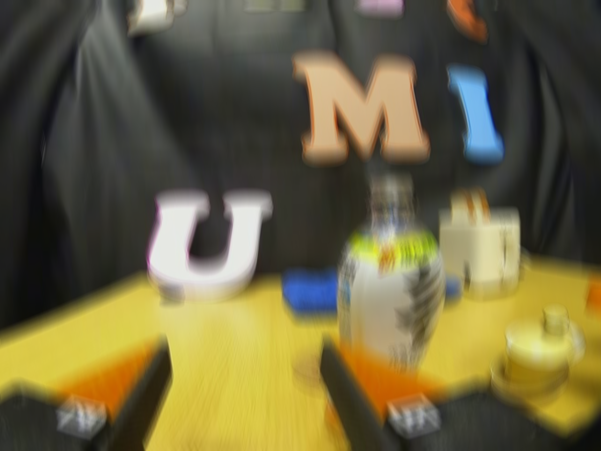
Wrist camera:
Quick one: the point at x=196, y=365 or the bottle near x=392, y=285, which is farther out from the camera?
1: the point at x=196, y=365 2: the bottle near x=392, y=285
1
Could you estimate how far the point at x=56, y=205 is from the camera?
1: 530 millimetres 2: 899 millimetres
1
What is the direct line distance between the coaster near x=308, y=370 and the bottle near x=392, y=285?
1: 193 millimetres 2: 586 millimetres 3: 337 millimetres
1
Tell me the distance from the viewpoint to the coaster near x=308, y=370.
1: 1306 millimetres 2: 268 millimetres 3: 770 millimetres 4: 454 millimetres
2
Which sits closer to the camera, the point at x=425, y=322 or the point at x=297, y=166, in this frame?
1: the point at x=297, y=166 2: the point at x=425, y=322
2
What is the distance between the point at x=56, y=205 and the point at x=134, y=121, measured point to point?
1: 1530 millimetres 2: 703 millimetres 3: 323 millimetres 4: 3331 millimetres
3
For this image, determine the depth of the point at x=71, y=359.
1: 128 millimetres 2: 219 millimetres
2
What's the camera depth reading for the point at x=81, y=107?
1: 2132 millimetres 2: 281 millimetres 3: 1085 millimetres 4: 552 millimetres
4
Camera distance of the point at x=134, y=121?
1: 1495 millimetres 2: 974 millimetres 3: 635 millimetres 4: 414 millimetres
3
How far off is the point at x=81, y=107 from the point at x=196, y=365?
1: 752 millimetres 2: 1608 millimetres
1
